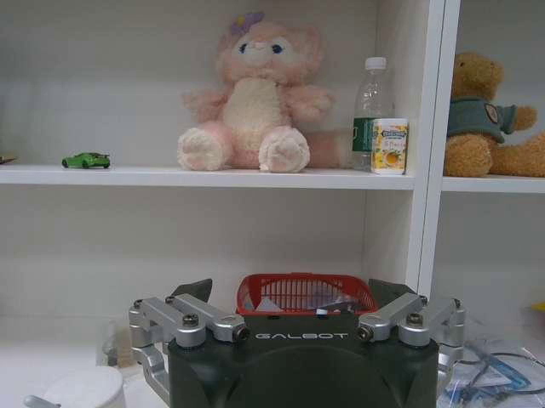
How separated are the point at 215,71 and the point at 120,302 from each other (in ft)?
1.773

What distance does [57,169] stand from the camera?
51.1 centimetres

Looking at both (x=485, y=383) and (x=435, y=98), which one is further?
(x=485, y=383)

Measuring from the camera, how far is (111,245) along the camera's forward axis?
0.727m

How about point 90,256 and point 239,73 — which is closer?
point 239,73

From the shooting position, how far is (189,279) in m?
0.739

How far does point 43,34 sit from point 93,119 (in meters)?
0.181

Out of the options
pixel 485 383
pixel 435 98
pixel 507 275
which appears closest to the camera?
pixel 435 98

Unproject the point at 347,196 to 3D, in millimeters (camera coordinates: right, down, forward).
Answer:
(153, -25, 705)

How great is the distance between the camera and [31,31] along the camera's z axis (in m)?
0.651

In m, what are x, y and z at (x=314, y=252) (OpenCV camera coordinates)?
(0.088, 0.093, 0.727)

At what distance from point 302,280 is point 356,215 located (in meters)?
0.180

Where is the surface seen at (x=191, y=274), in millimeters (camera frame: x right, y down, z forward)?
(-181, 143, 738)

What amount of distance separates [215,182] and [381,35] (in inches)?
16.66

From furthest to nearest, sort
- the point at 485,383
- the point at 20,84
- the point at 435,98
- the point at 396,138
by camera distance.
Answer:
the point at 20,84, the point at 485,383, the point at 396,138, the point at 435,98

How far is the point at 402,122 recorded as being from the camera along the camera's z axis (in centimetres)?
47.4

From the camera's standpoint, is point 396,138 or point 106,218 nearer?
point 396,138

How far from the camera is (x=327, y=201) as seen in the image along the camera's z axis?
70.8cm

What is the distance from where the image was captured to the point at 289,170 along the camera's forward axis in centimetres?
47.8

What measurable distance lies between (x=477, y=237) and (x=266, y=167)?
52.6 centimetres

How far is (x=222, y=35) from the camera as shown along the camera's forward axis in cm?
64.8

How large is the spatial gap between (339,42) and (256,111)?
251 mm

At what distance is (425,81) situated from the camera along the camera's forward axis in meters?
0.436
